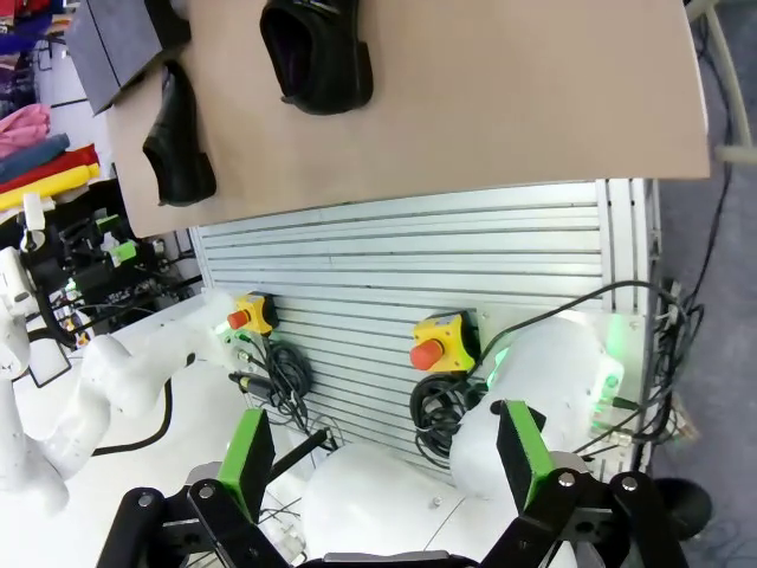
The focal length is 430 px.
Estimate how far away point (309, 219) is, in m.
0.783
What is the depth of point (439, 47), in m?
0.379
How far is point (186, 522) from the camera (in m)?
0.089
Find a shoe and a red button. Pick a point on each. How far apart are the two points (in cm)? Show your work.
Shoe: pixel (322, 62), depth: about 37.9 cm
Red button: pixel (424, 355), depth: about 59.7 cm
Offset in the image plane: about 33.5 cm
Depth offset = 59.7 - 37.9 = 21.8 cm
Distance = sqrt(offset in the image plane^2 + depth offset^2) = sqrt(33.5^2 + 21.8^2) = 40.0 cm
